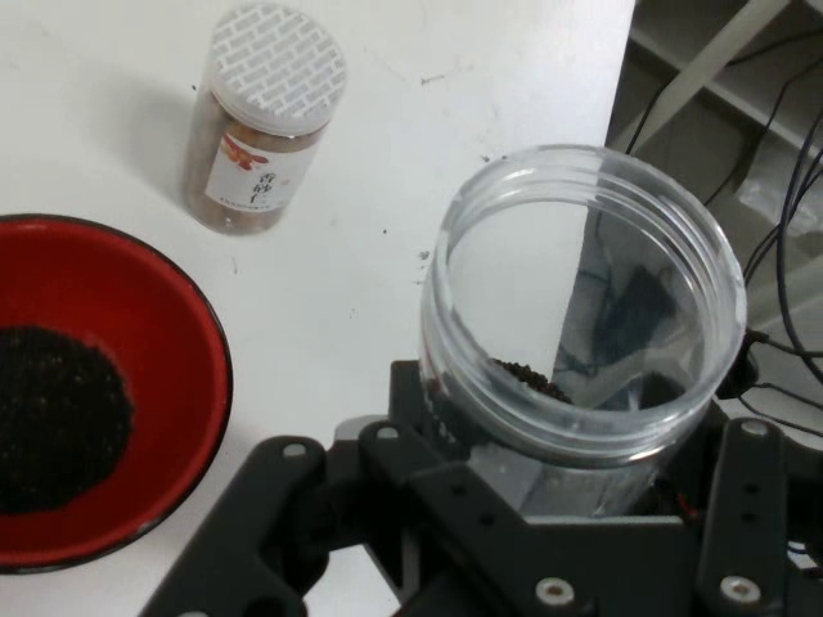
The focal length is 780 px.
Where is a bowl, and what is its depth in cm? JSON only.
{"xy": [81, 279], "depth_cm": 37.6}
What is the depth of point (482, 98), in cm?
57.4
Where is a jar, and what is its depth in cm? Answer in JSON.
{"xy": [273, 84], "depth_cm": 35.7}
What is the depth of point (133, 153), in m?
0.450
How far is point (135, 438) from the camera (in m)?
0.382
